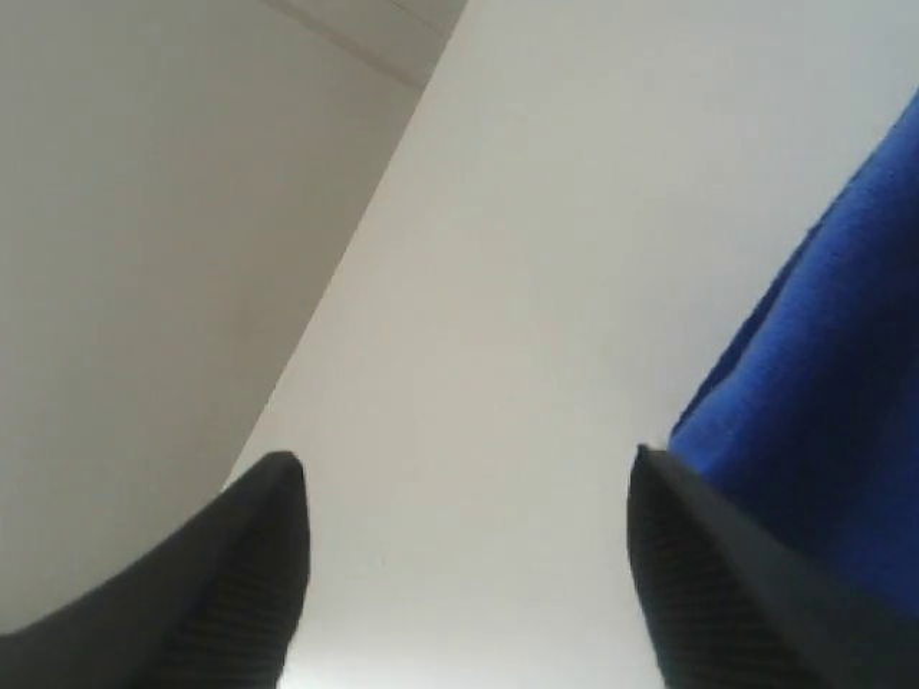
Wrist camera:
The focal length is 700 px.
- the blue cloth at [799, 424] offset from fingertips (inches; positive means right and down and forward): 2.6, 0.0, 1.0
